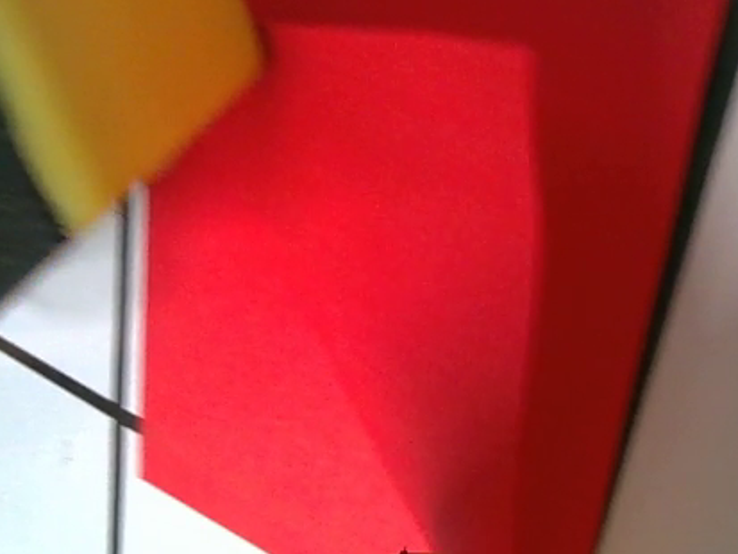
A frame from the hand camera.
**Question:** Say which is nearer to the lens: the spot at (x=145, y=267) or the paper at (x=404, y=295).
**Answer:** The paper at (x=404, y=295)

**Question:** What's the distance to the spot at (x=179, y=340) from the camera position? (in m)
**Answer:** Approx. 0.135 metres

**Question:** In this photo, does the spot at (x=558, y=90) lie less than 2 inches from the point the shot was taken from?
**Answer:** No

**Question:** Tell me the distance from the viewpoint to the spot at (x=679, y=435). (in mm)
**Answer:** Approx. 83 millimetres

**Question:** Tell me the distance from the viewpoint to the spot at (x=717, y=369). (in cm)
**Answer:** Approx. 8.0 centimetres

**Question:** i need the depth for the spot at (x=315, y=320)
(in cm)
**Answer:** Approx. 11.5 centimetres

